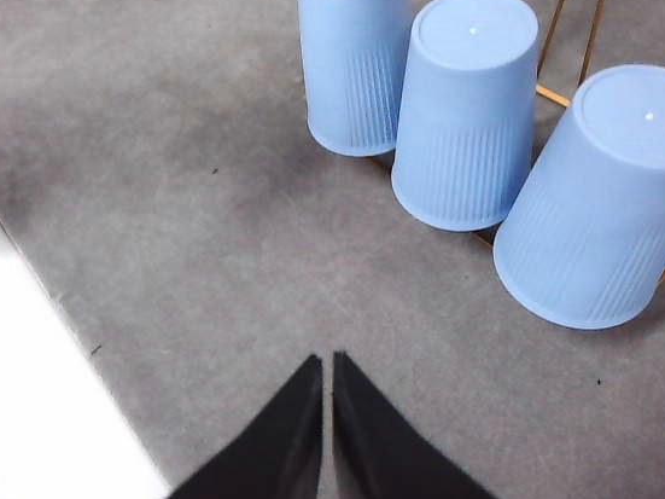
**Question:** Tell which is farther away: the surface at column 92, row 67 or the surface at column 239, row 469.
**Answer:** The surface at column 92, row 67

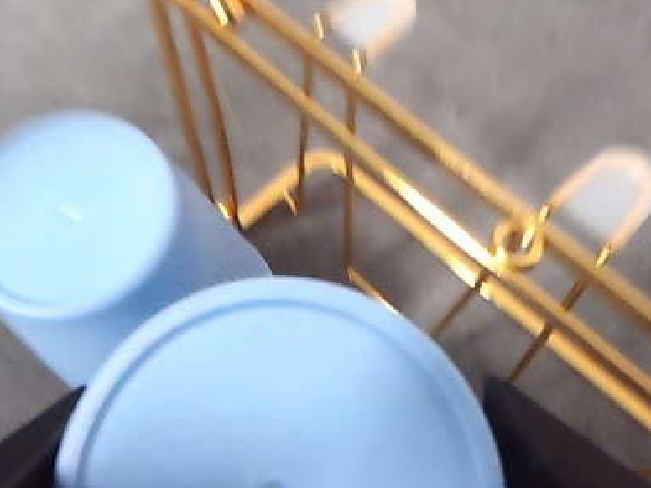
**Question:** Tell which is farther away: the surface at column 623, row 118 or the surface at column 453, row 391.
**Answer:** The surface at column 623, row 118

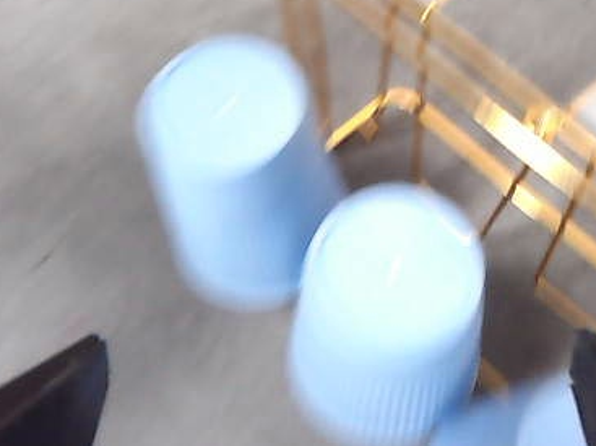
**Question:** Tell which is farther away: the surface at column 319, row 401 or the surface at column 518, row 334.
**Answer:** The surface at column 518, row 334

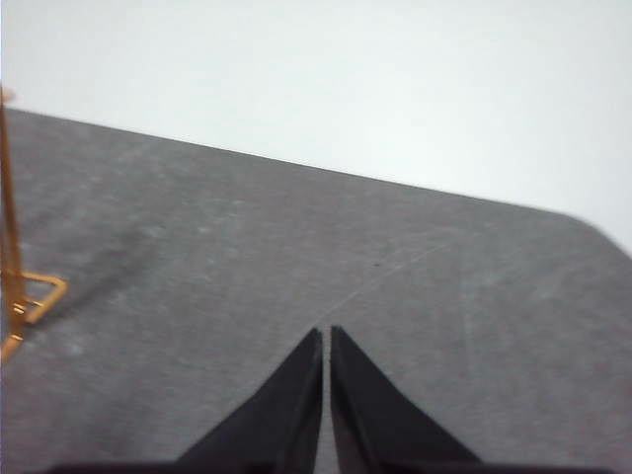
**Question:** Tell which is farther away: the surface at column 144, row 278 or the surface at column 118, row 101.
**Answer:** The surface at column 118, row 101

